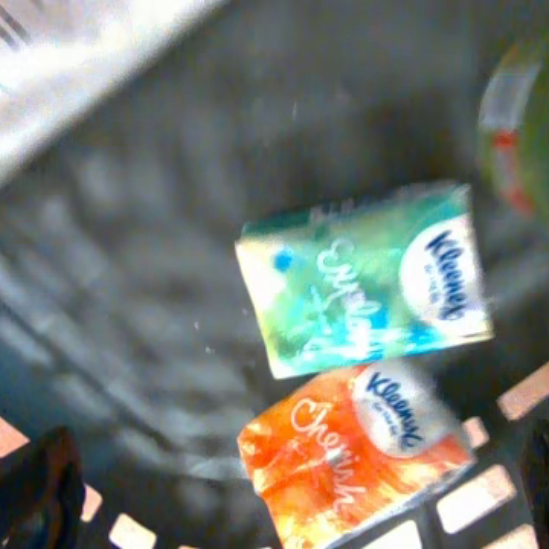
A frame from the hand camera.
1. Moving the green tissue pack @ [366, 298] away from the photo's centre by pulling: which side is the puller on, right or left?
right
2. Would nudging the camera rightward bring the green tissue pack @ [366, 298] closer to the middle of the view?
yes
